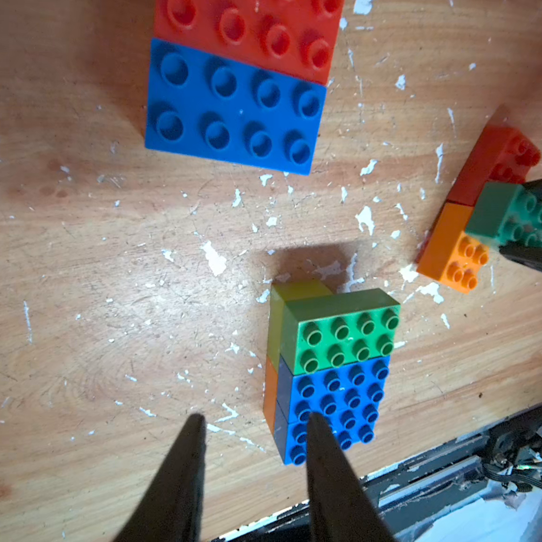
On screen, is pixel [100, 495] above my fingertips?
No.
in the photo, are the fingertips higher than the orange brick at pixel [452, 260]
No.
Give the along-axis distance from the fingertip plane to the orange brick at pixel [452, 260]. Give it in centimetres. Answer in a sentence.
The forward offset of the orange brick at pixel [452, 260] from the gripper's fingertips along the approach axis is 11.7 cm.
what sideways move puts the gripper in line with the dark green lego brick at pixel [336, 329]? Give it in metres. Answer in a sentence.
The side offset from the fingertips to the dark green lego brick at pixel [336, 329] works out to 0.042 m to the right.
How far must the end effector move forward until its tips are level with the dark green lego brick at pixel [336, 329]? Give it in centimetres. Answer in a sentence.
The along-axis distance from the fingertips to the dark green lego brick at pixel [336, 329] works out to 6.5 cm.
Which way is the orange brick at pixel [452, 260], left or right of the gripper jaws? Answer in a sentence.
Aligning the TCP with the orange brick at pixel [452, 260] requires a shift to the right.
